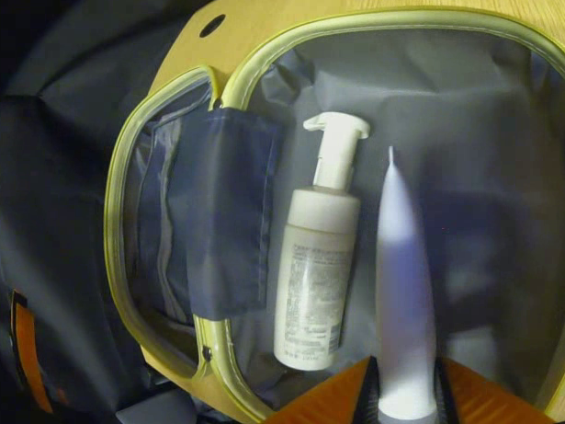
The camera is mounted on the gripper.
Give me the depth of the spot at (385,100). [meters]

0.193m from the camera.

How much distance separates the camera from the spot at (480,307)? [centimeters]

Around 13.5cm.

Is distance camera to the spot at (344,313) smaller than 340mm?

yes

